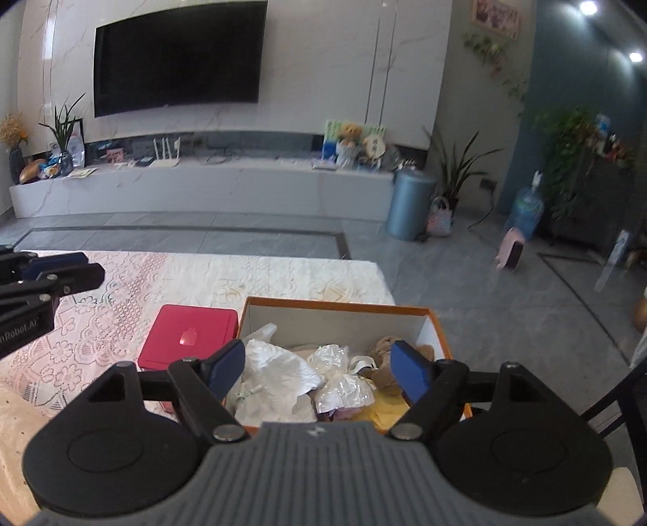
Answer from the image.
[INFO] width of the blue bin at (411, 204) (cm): 23.3
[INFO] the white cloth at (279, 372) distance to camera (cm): 36.9
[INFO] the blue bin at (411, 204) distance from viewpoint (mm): 1644
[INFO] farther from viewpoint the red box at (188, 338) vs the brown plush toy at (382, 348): brown plush toy
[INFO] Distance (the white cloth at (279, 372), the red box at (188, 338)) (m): 0.124
